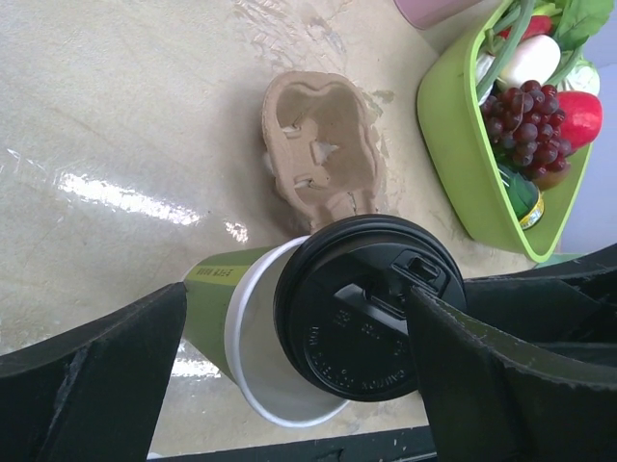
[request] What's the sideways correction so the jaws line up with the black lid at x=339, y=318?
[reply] 1.8 cm right.
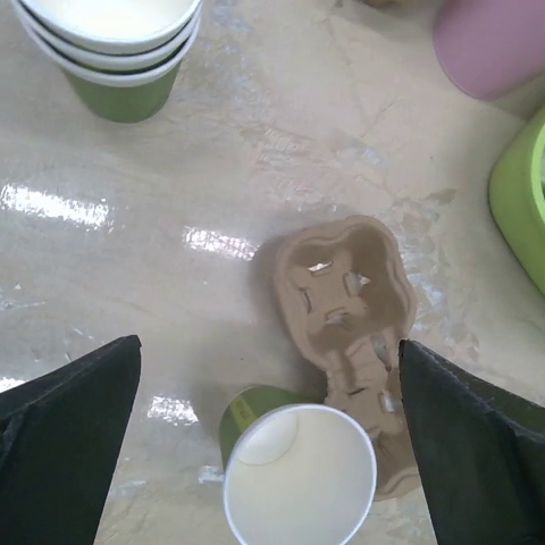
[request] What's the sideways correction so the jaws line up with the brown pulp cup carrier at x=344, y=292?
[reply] 5.2 cm right.
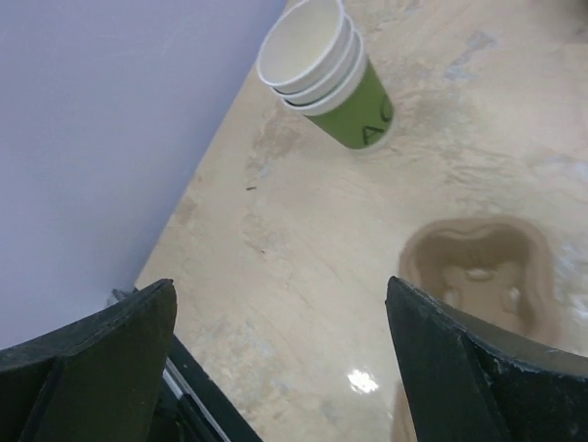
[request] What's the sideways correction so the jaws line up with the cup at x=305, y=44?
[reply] 2.0 cm right.
